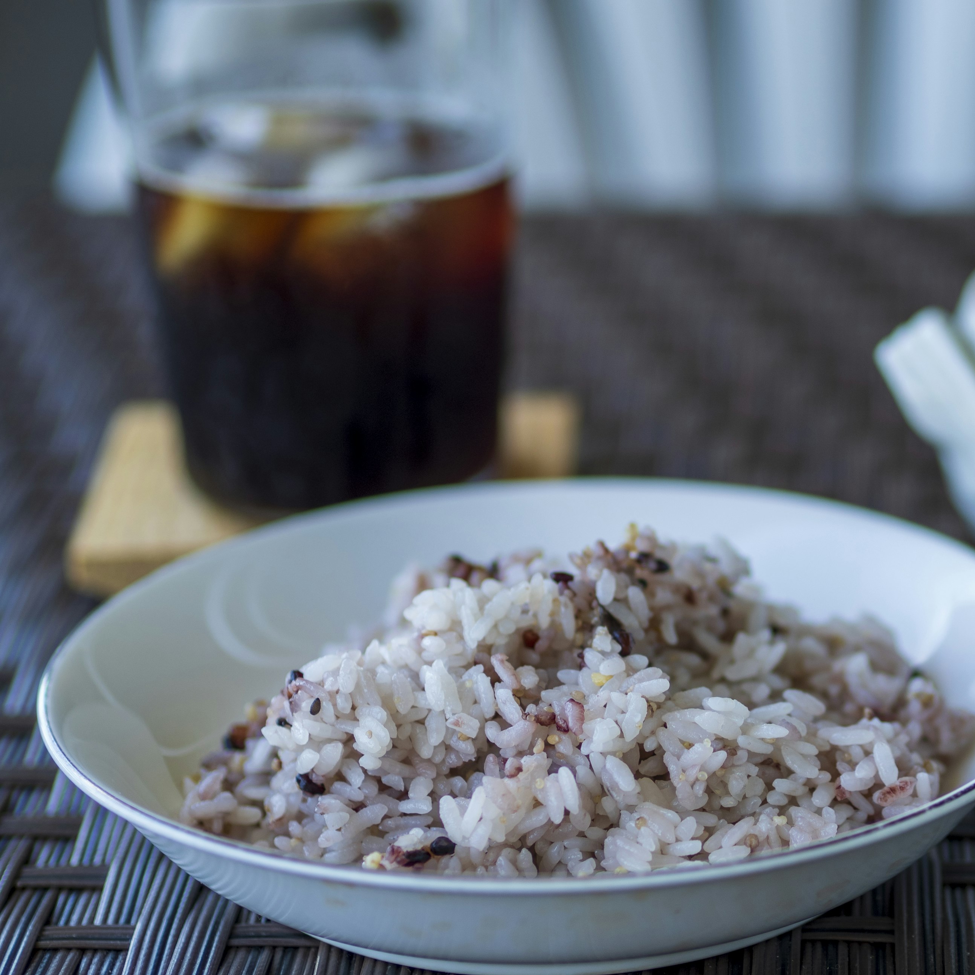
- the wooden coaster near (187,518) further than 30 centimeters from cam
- Yes.
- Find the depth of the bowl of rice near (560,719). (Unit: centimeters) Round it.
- 36 centimeters.
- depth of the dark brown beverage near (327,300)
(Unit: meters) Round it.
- 0.46 meters.
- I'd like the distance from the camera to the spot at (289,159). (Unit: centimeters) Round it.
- 46 centimeters.
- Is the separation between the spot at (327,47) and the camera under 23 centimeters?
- No.
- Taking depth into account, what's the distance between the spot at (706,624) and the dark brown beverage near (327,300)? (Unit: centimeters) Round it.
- 13 centimeters.
